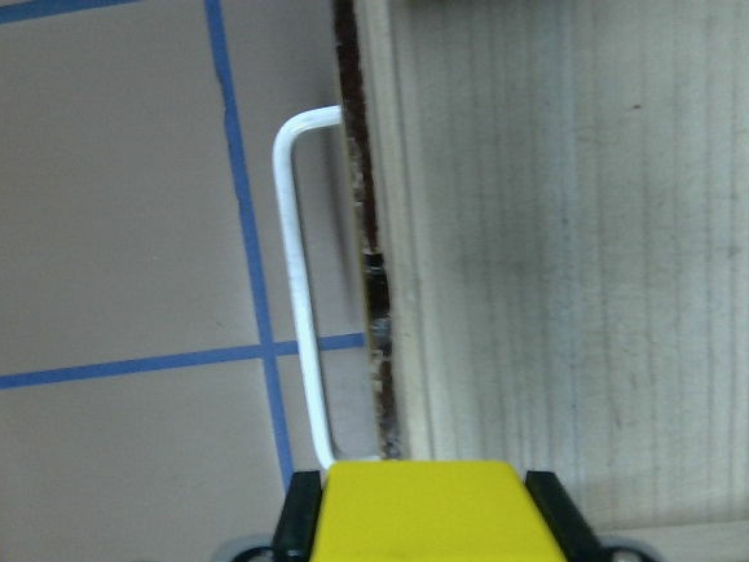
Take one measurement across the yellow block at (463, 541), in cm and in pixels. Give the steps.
Actual span: about 4.8 cm
Endpoints: (316, 541), (555, 541)
Span in pixels = 555 - 316 = 239 px
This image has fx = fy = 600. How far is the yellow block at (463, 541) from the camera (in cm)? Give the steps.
Depth = focal length * actual span / span in pixels = 600 * 4.8 / 239 = 12.1 cm
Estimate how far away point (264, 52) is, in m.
0.378
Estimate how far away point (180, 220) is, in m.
0.402
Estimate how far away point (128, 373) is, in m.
0.426
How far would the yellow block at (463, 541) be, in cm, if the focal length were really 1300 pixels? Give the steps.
Depth = focal length * actual span / span in pixels = 1300 * 4.8 / 239 = 26.1 cm
